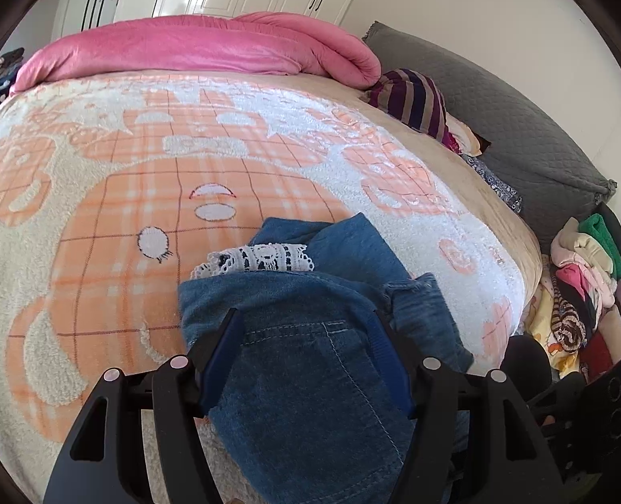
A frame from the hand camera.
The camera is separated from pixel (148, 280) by 0.140 m.
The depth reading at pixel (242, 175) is 0.245 m.
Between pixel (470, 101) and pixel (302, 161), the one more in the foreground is pixel (302, 161).
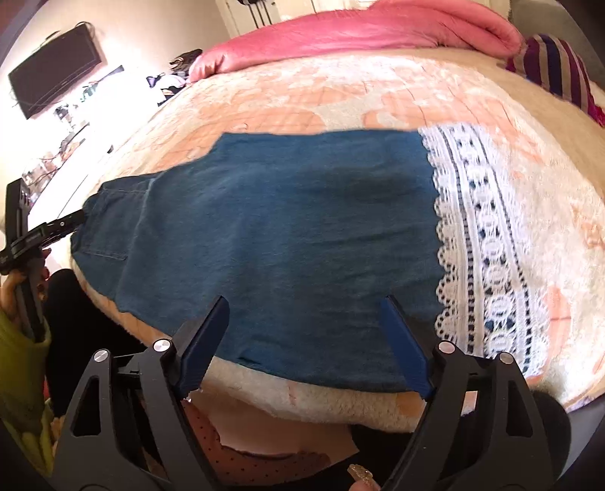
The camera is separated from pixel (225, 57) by 0.709 m.
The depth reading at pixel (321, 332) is 0.121 m.
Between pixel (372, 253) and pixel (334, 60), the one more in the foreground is pixel (372, 253).
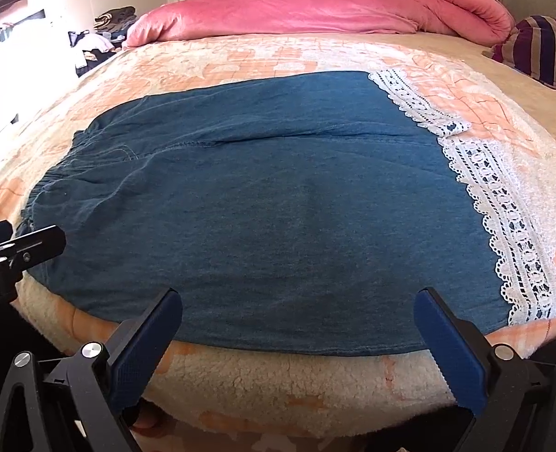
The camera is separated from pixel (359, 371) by 0.151 m.
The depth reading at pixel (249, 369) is 0.153 m.
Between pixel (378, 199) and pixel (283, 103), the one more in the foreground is pixel (378, 199).
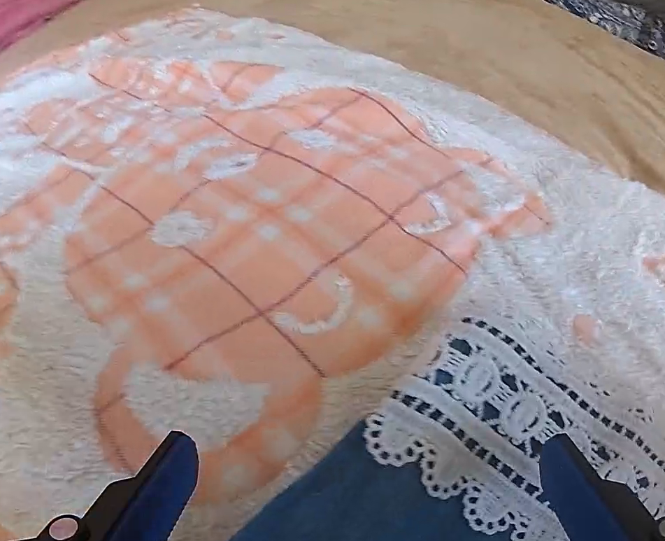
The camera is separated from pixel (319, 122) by 0.240 m.
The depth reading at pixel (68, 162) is 0.230 m.
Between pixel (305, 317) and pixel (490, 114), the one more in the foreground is pixel (305, 317).
